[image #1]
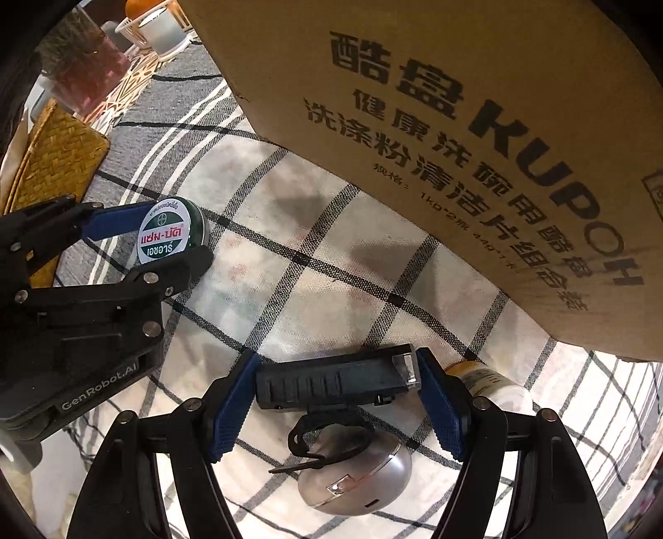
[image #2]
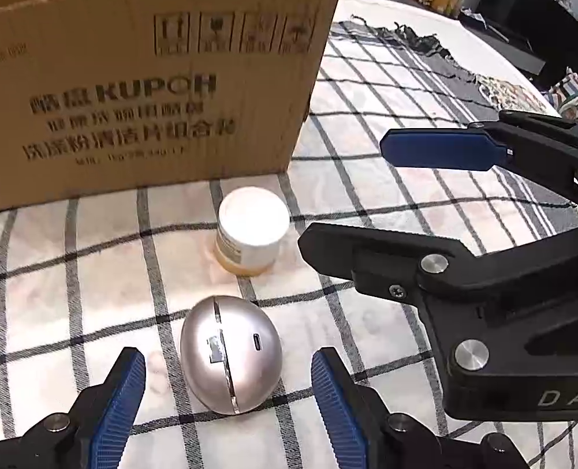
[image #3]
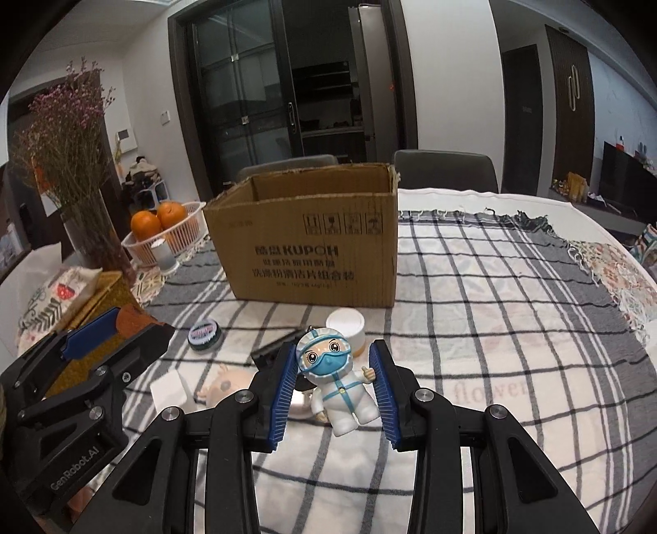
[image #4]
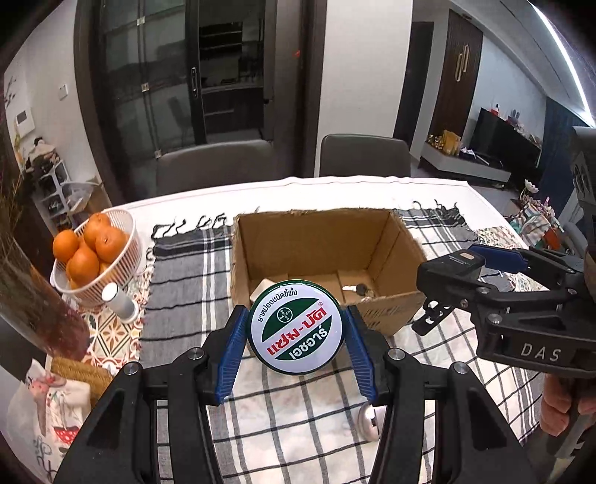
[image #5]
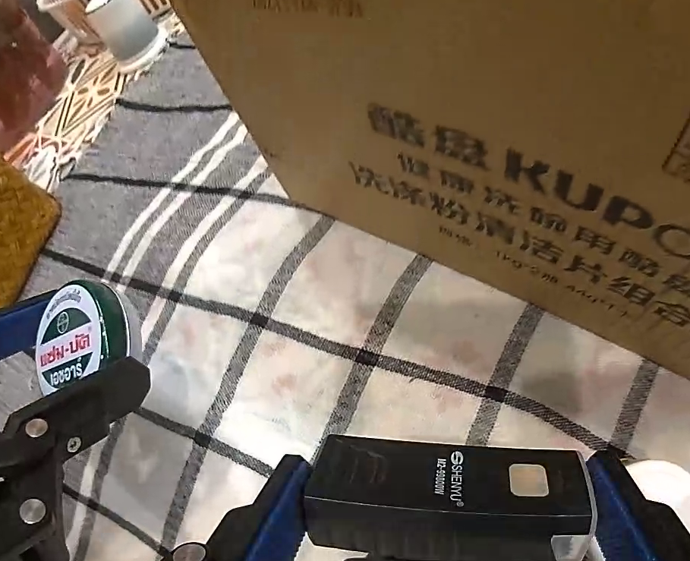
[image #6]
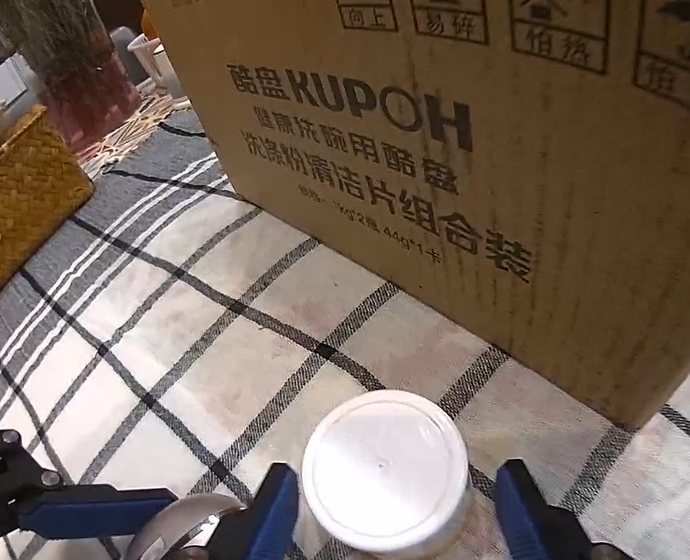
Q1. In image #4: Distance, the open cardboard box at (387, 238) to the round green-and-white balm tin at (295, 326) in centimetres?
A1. It's about 28.6 cm.

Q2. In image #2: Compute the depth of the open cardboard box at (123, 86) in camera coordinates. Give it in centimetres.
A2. About 16.0 cm.

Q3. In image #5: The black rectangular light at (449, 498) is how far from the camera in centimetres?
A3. It's about 9.4 cm away.

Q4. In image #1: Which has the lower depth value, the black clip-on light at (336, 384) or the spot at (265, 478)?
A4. The black clip-on light at (336, 384) is nearer the lens.

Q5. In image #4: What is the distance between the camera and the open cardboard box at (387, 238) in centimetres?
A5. It's about 34.3 cm away.

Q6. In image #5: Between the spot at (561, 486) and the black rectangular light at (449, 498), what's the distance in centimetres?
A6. They're about 2.7 cm apart.

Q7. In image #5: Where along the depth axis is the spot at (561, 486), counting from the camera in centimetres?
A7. Maybe 9.2 cm.

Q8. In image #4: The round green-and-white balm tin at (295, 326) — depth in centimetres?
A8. The depth is 10.4 cm.

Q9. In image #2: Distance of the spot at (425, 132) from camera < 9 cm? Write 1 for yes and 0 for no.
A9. 0

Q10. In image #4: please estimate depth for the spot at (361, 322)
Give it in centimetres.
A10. Roughly 9.9 cm from the viewpoint.

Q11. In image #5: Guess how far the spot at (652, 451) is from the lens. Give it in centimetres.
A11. Maybe 13.9 cm.

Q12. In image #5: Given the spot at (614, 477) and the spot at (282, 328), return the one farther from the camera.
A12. The spot at (282, 328) is more distant.

